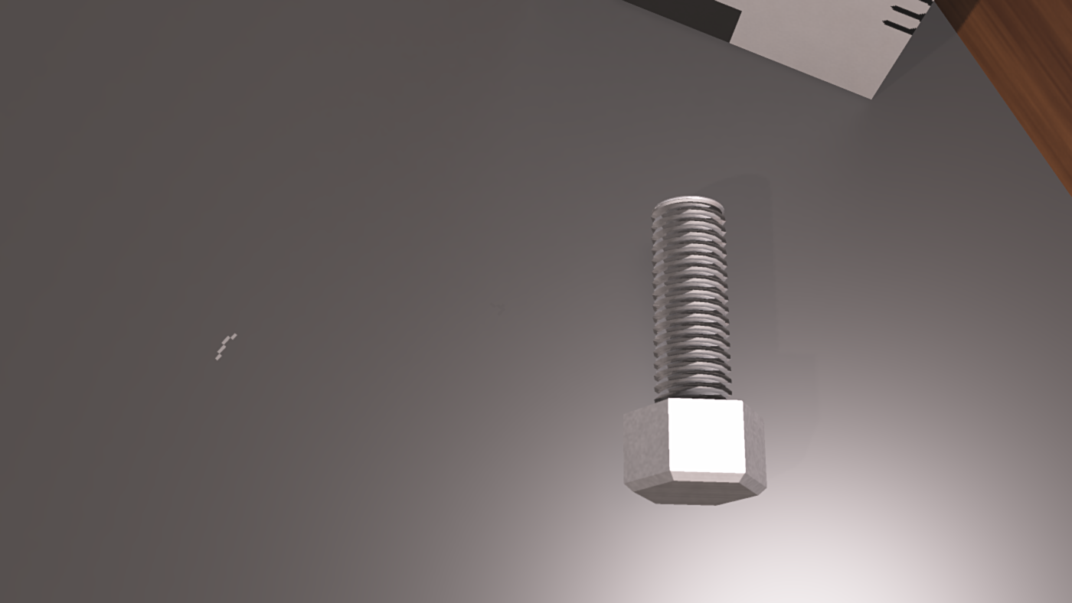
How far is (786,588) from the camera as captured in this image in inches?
10.92

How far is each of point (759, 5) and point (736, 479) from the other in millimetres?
109

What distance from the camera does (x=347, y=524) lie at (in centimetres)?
27.5

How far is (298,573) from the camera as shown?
0.890ft

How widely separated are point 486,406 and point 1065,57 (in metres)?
0.146

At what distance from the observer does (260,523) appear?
10.79 inches

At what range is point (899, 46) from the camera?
0.296m

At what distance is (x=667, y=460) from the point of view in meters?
0.260

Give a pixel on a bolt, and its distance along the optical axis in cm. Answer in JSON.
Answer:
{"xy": [691, 402], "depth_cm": 26.3}

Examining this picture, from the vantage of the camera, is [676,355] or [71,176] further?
[71,176]

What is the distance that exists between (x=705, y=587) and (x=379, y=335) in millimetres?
86

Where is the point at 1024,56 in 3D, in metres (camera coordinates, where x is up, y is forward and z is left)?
(0.055, 0.307, -0.110)

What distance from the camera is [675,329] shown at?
0.276 meters

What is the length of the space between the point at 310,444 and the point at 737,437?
87 mm

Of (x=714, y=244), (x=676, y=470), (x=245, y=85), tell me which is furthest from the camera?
(x=245, y=85)

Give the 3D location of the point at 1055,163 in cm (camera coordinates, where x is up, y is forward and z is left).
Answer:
(3.2, 31.4, -12.0)

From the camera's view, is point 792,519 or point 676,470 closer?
point 676,470

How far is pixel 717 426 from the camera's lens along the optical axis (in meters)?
0.262
